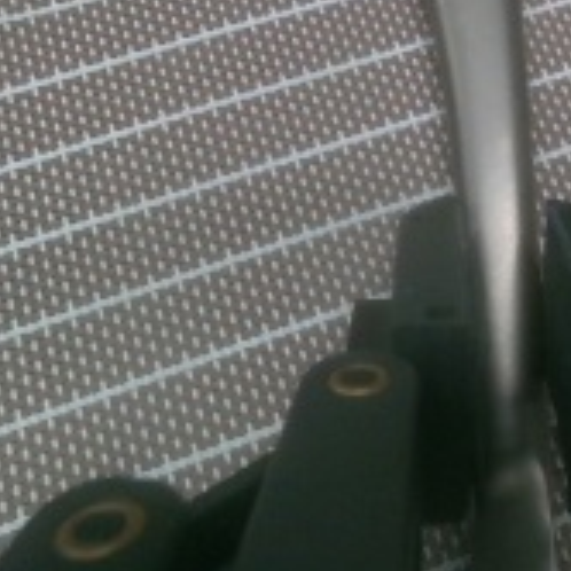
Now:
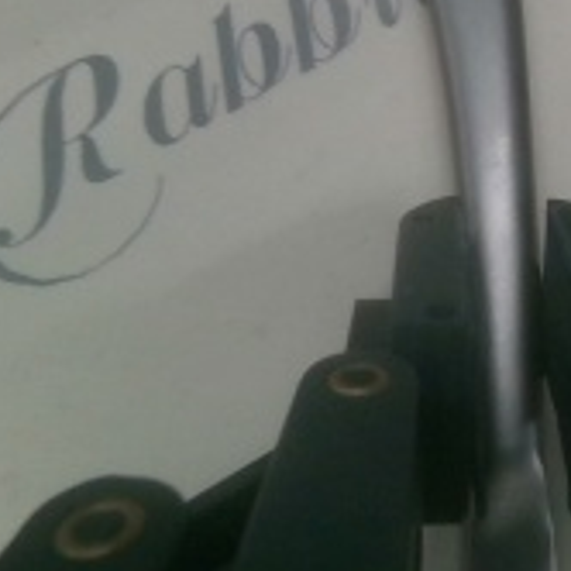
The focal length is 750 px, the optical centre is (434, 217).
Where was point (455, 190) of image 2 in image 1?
moved
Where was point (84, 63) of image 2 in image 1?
out of view
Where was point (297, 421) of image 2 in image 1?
on the gripper
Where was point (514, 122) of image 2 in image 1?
moved
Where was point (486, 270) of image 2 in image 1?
moved
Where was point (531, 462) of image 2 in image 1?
moved
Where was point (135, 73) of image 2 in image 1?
out of view
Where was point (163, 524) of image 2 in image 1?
on the gripper
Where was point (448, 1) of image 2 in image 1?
moved
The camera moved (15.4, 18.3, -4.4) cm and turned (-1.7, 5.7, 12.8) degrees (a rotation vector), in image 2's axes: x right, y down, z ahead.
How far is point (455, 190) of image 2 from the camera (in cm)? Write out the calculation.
Match in image 1: it moved, so can't triangulate
Depth ≈ 10.1 cm
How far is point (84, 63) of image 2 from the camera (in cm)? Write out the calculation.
Match in image 1: out of view, so can't triangulate
Depth ≈ 11.9 cm
